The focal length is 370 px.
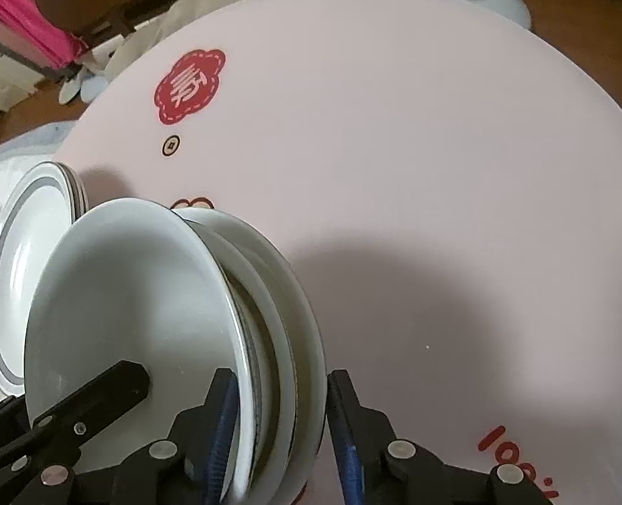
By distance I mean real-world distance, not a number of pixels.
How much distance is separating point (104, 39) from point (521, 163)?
1.771m

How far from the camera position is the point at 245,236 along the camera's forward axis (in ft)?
0.389

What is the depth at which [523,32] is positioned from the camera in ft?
0.495

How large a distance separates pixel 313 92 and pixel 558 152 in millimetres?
133

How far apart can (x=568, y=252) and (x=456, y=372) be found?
7.1 centimetres

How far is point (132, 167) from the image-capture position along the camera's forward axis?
251mm

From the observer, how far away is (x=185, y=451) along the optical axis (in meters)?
0.071

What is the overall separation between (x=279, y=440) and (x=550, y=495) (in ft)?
0.409

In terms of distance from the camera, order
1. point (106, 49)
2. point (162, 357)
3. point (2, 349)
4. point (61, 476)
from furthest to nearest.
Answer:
point (106, 49)
point (2, 349)
point (162, 357)
point (61, 476)

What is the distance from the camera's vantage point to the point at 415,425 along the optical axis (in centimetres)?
13.9

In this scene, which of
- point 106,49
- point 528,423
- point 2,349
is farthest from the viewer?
point 106,49

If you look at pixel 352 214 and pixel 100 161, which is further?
pixel 100 161

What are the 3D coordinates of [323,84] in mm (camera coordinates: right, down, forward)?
(8, -96, 194)

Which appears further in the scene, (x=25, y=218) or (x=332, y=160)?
(x=25, y=218)

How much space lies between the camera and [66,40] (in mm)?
1170

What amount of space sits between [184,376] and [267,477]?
2.78 inches

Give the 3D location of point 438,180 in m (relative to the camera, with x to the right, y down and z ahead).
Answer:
(0.057, -0.032, 0.155)

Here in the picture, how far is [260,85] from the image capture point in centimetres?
21.6

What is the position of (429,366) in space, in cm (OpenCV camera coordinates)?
(5.0, 4.7, 14.3)

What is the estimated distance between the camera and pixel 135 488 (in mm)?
56

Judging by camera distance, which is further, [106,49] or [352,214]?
[106,49]

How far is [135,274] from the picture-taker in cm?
14.1

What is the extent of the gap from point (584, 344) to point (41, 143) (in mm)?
1138
